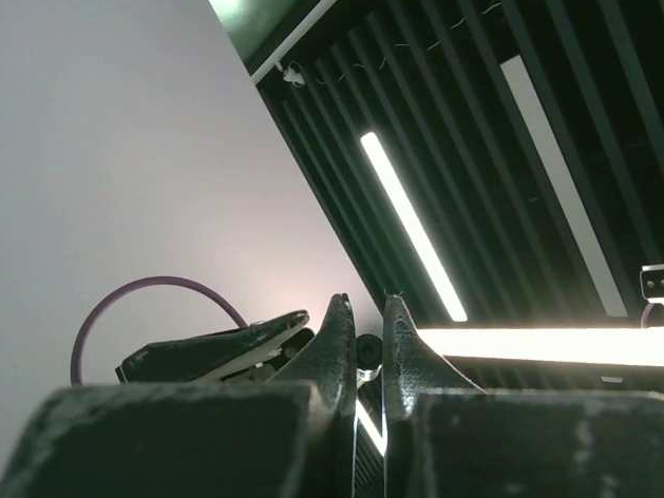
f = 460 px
- 3D distance between the point at x=145, y=264 and the point at x=195, y=169: 21 cm
- the point at x=195, y=169 camera distance: 91 cm
- farthest of the point at x=347, y=21 and the point at x=145, y=264: the point at x=347, y=21
- the point at x=150, y=133 camera range: 87 cm
- estimated depth of the point at x=52, y=114: 79 cm
- the point at x=101, y=320 camera range: 79 cm
